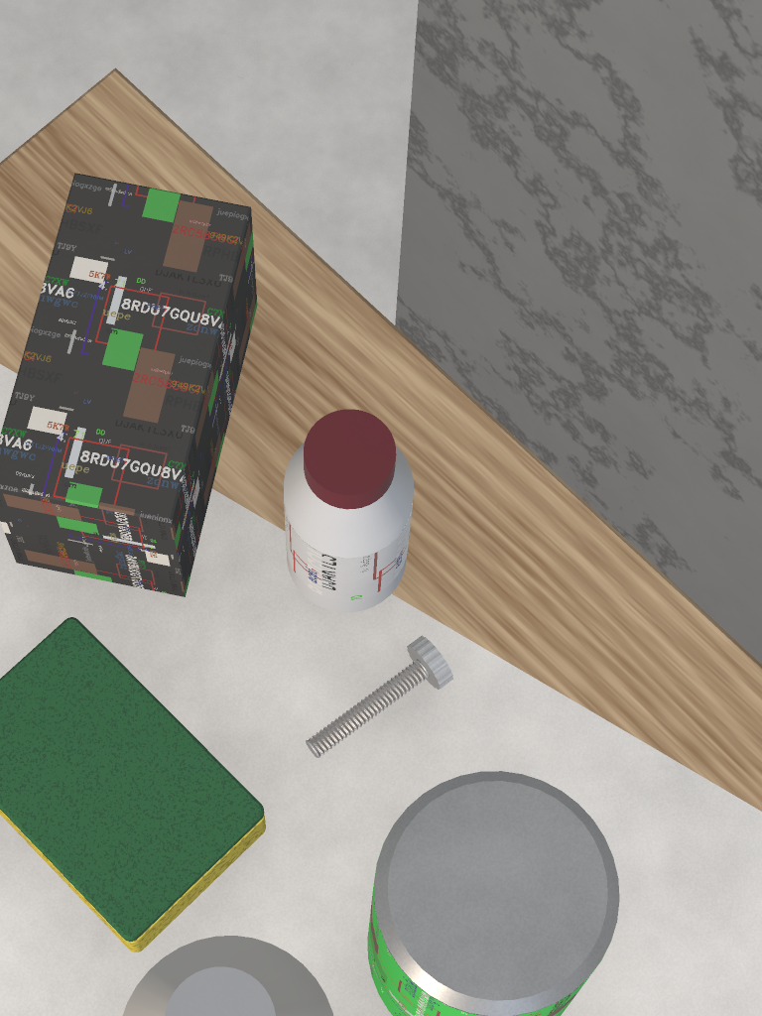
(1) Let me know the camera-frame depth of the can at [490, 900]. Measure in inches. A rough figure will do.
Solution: 27
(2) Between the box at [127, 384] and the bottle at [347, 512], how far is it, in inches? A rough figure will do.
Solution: 3
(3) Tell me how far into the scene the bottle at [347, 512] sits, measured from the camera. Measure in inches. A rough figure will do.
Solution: 29
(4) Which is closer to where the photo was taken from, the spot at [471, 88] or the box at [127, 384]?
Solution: box at [127, 384]
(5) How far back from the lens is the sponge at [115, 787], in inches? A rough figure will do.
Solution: 30
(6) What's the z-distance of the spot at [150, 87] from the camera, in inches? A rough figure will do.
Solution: 75
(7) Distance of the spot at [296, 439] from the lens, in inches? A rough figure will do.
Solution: 33
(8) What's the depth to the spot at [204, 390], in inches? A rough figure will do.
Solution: 30
